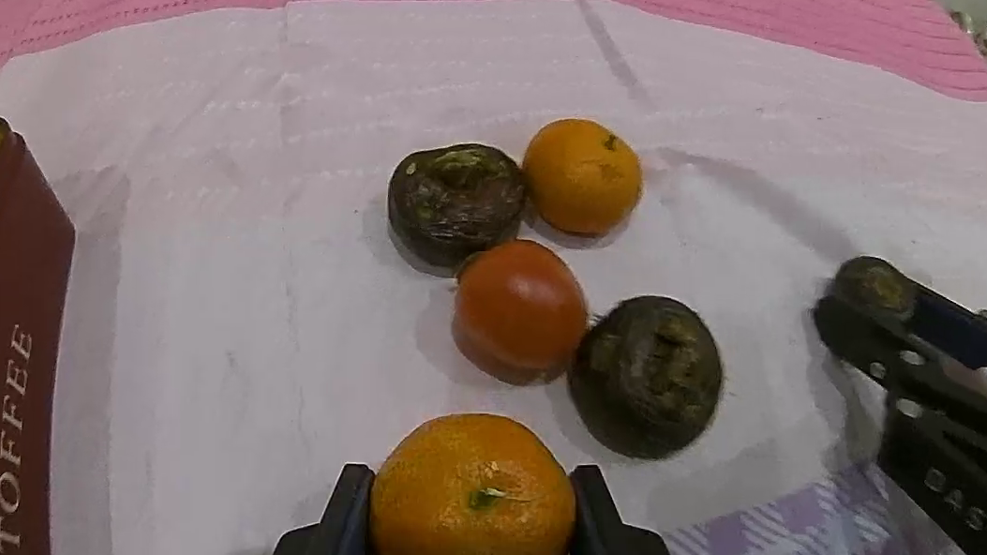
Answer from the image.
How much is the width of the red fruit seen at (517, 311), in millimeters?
~35 mm
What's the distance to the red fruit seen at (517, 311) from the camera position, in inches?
~5.5 in
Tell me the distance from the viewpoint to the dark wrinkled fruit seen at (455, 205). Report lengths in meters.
~0.157 m
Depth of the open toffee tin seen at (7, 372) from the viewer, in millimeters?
~111 mm
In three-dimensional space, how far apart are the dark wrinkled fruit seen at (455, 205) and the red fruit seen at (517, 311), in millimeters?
~39 mm
